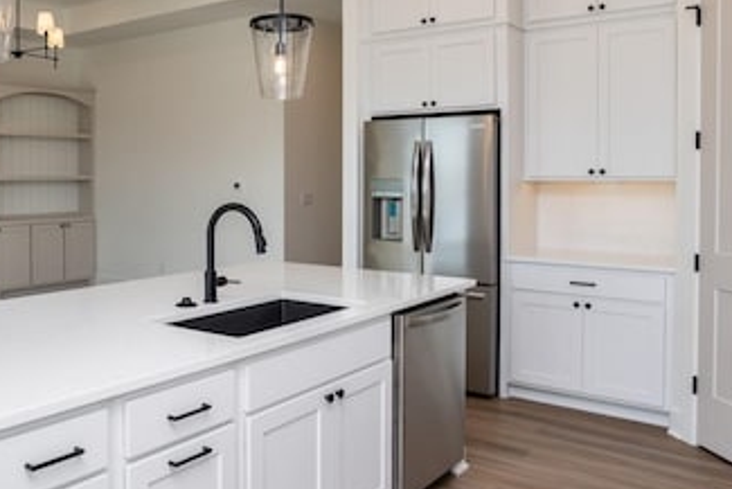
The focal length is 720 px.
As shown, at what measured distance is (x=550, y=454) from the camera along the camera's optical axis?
12.1ft

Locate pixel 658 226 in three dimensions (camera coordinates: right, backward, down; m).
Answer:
(1.70, -4.56, -0.13)

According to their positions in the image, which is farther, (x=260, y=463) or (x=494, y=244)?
(x=494, y=244)

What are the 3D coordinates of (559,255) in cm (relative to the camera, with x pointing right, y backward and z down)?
(113, -453, 5)

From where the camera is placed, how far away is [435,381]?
3112 mm

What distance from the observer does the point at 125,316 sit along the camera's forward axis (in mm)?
2312

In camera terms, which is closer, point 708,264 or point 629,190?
point 708,264

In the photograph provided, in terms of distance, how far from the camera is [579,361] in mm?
4317

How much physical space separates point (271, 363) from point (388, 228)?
254 centimetres

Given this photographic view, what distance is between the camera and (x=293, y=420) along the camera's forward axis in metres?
2.28

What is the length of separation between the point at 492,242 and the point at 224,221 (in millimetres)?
3292

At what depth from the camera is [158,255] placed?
7276 mm

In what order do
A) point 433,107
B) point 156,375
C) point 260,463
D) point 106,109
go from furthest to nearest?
point 106,109
point 433,107
point 260,463
point 156,375

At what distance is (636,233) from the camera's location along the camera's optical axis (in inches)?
182

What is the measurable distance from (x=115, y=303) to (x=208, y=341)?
25.4 inches

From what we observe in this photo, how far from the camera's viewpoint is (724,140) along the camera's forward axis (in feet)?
11.8

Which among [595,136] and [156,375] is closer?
[156,375]

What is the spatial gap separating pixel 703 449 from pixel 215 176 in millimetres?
4580

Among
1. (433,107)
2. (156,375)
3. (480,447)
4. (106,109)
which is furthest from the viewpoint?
(106,109)

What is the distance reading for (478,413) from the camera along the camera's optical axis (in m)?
4.25

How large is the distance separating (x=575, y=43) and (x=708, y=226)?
1.31 metres

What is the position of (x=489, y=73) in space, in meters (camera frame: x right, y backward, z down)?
(0.71, -4.33, -1.02)

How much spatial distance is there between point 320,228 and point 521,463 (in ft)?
12.5
